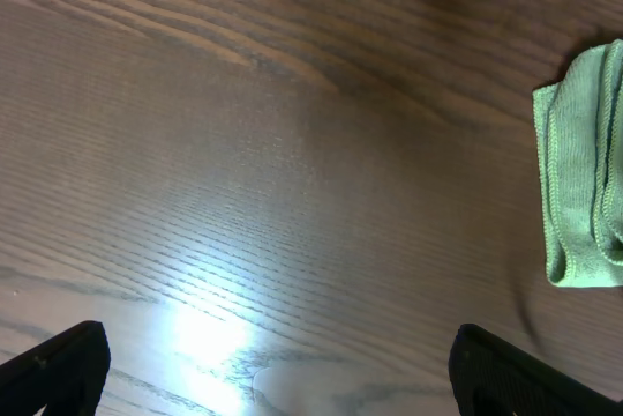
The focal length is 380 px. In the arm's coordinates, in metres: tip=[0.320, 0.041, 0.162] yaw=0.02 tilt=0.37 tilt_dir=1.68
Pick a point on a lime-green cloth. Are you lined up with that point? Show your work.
Lime-green cloth: at (588, 105)
Where the gripper would land: (282, 235)
Error right in the image: about 0.196 m
Error up in the image: about 0.089 m
Image right, in the arm's axes = (cos(yaw), sin(yaw)) = (cos(0.02), sin(0.02)) = (1.000, 0.020)
Image up, in the arm's axes = (-sin(yaw), cos(yaw)) = (-0.020, 1.000)
Move = error right * image right + error up * image up = 0.196 * (1.000, 0.020) + 0.089 * (-0.020, 1.000) = (0.194, 0.093) m
Goal = tip + move = (0.320, 0.041) + (0.194, 0.093) = (0.514, 0.134) m
Distance to move = sqrt(0.194^2 + 0.093^2) = 0.215 m
Lined up (within 0.02 m)? 0.215 >= 0.02, so no
